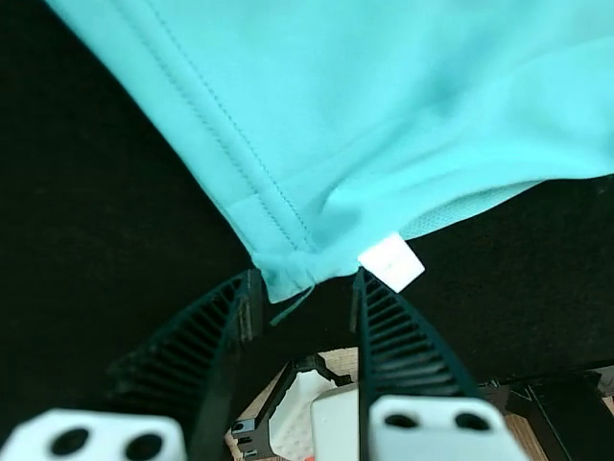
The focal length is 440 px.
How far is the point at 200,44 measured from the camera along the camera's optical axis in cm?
12.6

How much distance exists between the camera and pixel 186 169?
156mm

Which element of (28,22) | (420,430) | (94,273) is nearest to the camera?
(420,430)

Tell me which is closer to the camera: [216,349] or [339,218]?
[216,349]

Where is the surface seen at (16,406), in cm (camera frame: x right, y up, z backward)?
(-14.3, -9.4, -22.3)

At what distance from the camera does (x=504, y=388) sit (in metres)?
0.234

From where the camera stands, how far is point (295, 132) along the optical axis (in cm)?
13.9

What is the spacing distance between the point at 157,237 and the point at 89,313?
52 millimetres

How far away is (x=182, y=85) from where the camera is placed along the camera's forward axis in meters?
0.128

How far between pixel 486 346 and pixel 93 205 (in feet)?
0.617

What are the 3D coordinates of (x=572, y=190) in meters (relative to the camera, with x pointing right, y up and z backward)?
(0.107, 0.013, -0.170)

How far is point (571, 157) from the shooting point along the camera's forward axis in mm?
147

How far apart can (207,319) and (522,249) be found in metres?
0.138

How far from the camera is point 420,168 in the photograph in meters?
0.144

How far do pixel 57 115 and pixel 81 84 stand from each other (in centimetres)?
1.4

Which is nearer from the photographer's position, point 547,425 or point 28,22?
point 28,22

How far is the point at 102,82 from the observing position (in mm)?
139
